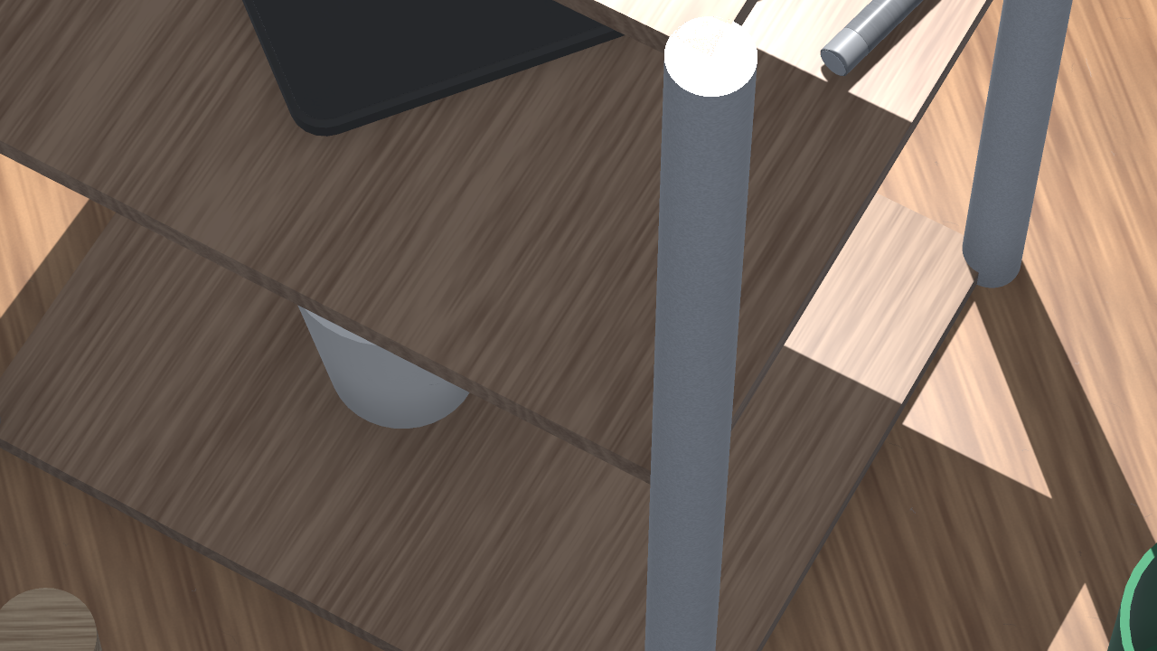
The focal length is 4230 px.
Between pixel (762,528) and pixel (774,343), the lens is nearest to pixel (774,343).
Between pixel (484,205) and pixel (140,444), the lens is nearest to pixel (484,205).
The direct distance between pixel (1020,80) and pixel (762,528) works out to eighteen centimetres.
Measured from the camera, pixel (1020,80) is one hundred thirty-six centimetres away.
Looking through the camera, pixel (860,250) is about one hundred forty-nine centimetres away.
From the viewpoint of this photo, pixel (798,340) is one hundred forty-seven centimetres away.
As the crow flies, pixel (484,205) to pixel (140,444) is twenty-seven centimetres.
